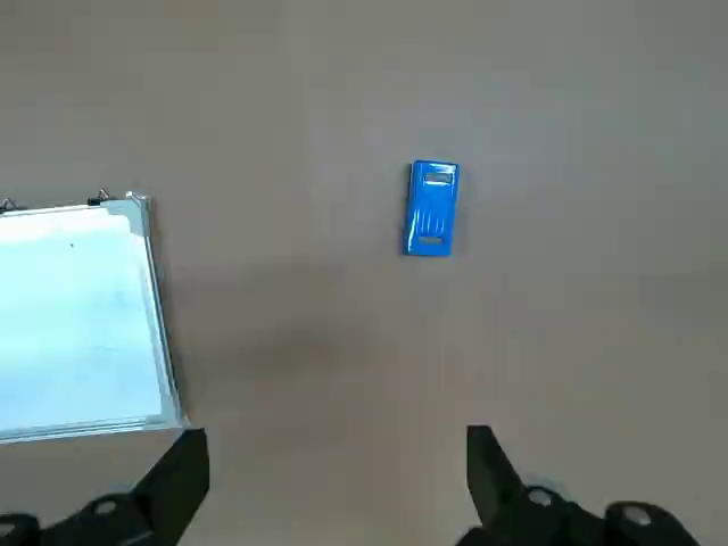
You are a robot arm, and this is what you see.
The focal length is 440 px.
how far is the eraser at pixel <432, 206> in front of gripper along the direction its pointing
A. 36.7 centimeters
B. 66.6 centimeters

A

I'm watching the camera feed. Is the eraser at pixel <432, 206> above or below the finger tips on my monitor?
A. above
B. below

A

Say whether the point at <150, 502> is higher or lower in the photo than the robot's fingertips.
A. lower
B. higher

A

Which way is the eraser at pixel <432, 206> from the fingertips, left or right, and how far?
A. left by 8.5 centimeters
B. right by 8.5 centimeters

B

